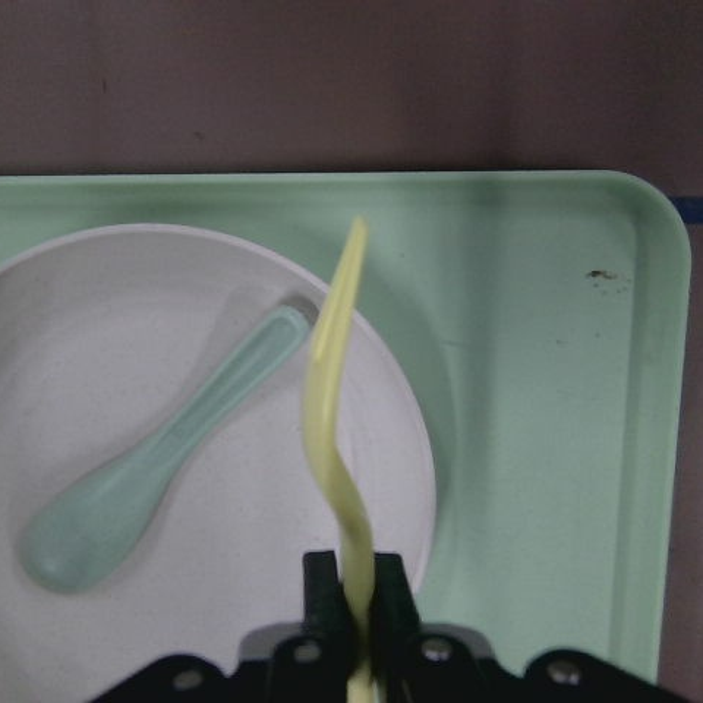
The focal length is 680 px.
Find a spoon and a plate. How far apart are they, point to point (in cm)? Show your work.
Spoon: at (82, 535), depth ≈ 26.6 cm
Plate: at (75, 347), depth ≈ 25.5 cm
Gap in the image plane ≈ 7.3 cm
Depth gap = 26.6 - 25.5 = 1.1 cm
Total distance = √(gap in the image plane² + depth gap²) = √(7.3² + 1.1²) = 7.4 cm
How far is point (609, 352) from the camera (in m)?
0.264
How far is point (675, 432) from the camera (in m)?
0.258
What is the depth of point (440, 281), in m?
0.260
